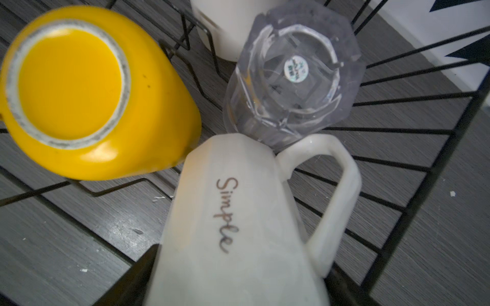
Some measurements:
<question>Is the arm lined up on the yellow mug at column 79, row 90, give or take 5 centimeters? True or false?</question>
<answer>False</answer>
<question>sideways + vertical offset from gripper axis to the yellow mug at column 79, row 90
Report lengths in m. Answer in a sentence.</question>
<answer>In gripper coordinates, pointing the fingers straight at the yellow mug at column 79, row 90 calls for a shift of 0.063 meters to the left and 0.079 meters up.</answer>
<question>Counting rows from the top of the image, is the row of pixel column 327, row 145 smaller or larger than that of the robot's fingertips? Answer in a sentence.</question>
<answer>The row number is smaller for pixel column 327, row 145.</answer>
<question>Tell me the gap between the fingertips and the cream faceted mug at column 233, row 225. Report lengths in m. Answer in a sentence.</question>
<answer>Measured from the fingertips, the cream faceted mug at column 233, row 225 is 0.041 meters away.</answer>
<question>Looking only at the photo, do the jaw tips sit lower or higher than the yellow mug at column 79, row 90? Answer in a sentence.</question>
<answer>In the photo, the jaw tips appear lower than the yellow mug at column 79, row 90.</answer>
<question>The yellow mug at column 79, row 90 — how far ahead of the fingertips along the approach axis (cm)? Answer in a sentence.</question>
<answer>The fingertips would draw level with the yellow mug at column 79, row 90 after a forward move of 0.8 centimeters.</answer>
